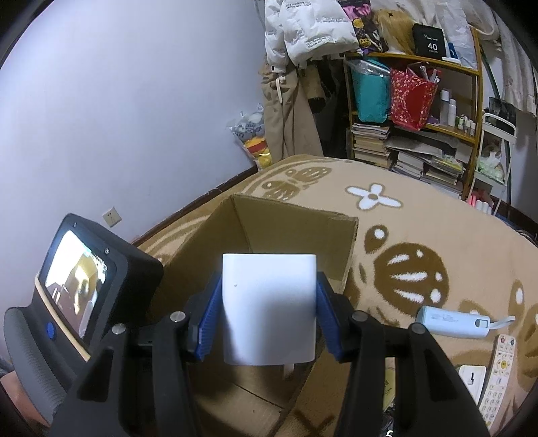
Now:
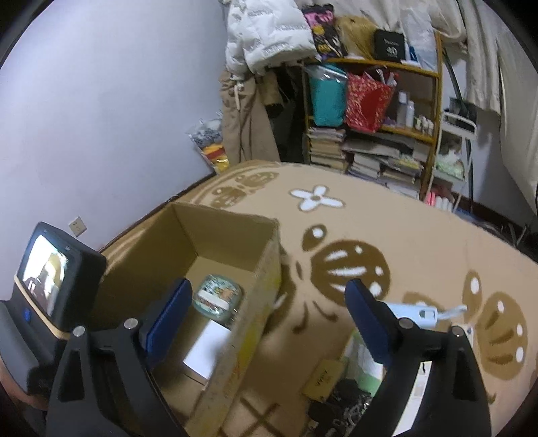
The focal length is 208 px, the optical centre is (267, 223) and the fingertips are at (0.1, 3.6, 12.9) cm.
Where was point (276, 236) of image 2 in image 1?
[356, 236]
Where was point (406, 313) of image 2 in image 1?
[460, 321]
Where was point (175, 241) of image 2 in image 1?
[231, 236]
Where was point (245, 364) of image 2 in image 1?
[307, 374]
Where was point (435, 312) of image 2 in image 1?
[488, 322]
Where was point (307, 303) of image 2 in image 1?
[371, 308]
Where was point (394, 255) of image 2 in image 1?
[452, 261]
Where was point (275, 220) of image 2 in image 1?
[355, 218]
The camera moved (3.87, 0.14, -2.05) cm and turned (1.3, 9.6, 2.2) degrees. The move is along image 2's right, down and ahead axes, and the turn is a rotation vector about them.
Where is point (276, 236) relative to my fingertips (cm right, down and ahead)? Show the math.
In image 1: (356, 236)
Lens distortion: too large to triangulate
Depth by eye ≈ 19.0 cm
Right of the camera = (x − centre x) × depth ÷ focal length = (276 − 267) × 19.0 ÷ 208 = 0.8 cm
Down from the camera = (y − centre y) × depth ÷ focal length = (236 − 223) × 19.0 ÷ 208 = 1.2 cm
Offset = (right, down, depth) − fingertips = (0.8, 1.2, 19.0) − (0.1, 3.6, 12.9) = (0.7, -2.4, 6.1) cm
Is that point where the fingertips would close? no
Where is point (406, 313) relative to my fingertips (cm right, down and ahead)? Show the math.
In image 1: (460, 321)
Lens distortion: too large to triangulate
Depth by eye ≈ 18.3 cm
Right of the camera ≈ 16.0 cm
Down from the camera ≈ 10.3 cm
Offset = (right, down, depth) − fingertips = (16.0, 10.3, 18.3) − (0.1, 3.6, 12.9) = (15.9, 6.7, 5.4) cm
Is that point where the fingertips would close? no
